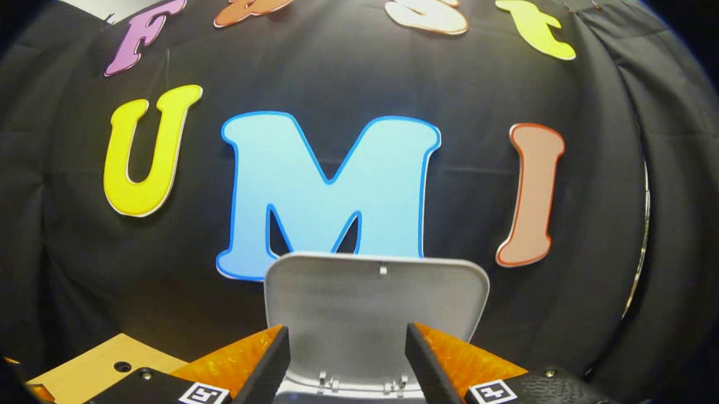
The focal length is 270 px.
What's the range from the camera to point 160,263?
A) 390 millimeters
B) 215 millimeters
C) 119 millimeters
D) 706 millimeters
A) 390 millimeters
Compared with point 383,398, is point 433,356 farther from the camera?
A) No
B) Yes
A) No
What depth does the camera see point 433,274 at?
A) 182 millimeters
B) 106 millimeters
A) 182 millimeters
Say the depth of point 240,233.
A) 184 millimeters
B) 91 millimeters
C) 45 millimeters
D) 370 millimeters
D) 370 millimeters
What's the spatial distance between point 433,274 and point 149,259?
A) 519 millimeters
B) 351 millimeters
A) 519 millimeters
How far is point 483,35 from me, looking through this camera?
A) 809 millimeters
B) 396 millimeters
B) 396 millimeters
